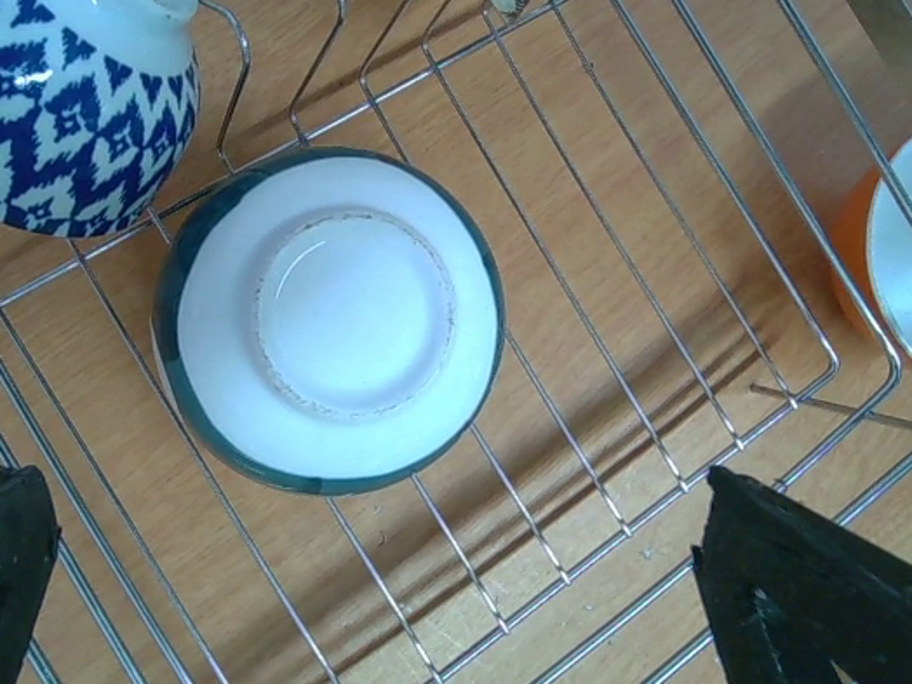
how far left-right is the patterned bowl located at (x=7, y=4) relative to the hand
It comes to 8.2 cm to the left.
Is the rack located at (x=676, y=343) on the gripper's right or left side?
It's right for the rack located at (x=676, y=343).
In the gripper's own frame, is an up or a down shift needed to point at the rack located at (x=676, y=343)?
Move down.
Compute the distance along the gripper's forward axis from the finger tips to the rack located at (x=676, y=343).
18.5 cm in the pointing direction.
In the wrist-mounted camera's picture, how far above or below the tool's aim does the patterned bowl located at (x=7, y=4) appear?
Target offset 6.0 cm up.
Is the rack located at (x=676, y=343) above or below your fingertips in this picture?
In the picture, the rack located at (x=676, y=343) is above the fingertips.
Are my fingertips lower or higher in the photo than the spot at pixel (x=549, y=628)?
In the photo, the fingertips appear higher than the spot at pixel (x=549, y=628).
